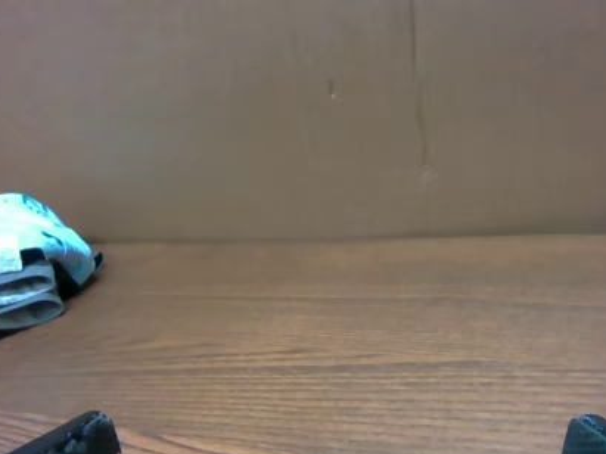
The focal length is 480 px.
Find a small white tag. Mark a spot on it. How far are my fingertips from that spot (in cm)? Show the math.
Where the fingertips would meet: at (338, 439), depth ~ 9.5 cm
Small white tag: at (8, 258), depth ~ 56.2 cm
Ahead = object depth - fingertip depth = 56.2 - 9.5 = 46.7 cm
Right of the fingertips ~ -39.2 cm
Down from the fingertips ~ -4.0 cm
Straight-line distance = sqrt(ahead**2 + right**2 + down**2) = sqrt(46.7**2 + (-39.2)**2 + (-4.0)**2) = 61.1 cm
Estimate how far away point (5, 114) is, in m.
0.746
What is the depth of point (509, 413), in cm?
33.7
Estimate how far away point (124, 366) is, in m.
0.469
